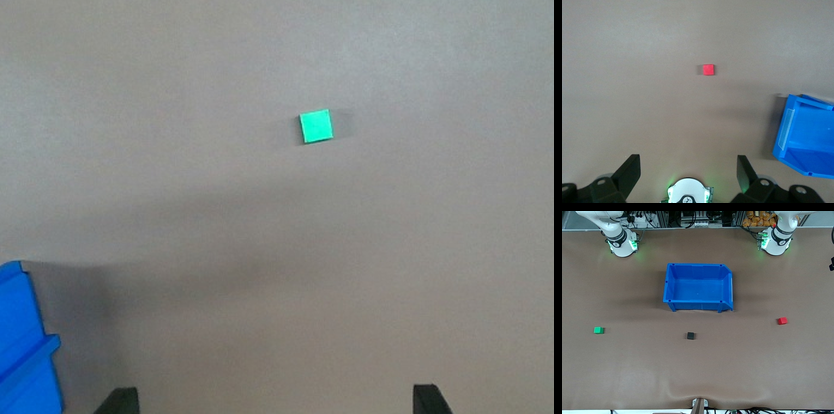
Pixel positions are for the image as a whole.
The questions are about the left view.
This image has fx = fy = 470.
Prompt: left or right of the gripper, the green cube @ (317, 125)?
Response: From what I can see, right.

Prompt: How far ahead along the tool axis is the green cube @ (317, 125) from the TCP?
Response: About 42.5 cm, forward only.

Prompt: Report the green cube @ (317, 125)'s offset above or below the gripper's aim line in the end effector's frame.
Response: Roughly 13.5 cm up.

